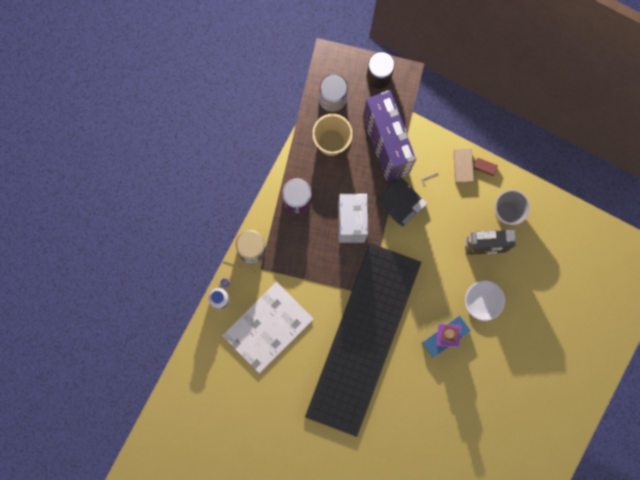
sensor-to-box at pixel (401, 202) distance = 3.50 m
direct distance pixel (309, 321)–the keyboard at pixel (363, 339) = 0.13 m
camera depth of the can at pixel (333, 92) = 3.43 m
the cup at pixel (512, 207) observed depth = 3.53 m
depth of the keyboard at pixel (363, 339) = 3.48 m
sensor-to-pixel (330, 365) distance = 3.47 m
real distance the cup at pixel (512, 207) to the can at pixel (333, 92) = 0.51 m
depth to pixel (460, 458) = 3.47 m
